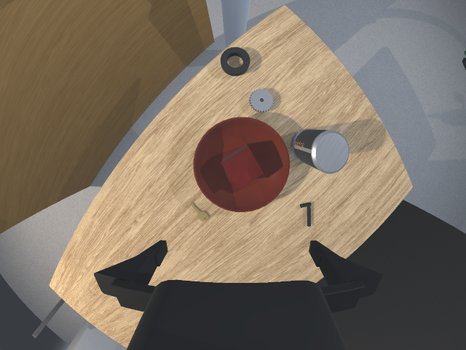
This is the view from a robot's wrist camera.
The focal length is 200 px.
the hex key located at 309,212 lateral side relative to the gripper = right
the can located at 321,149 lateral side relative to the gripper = right
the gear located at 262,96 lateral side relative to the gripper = right
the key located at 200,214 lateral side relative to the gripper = left
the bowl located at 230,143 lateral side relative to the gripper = left
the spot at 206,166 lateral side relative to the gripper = left
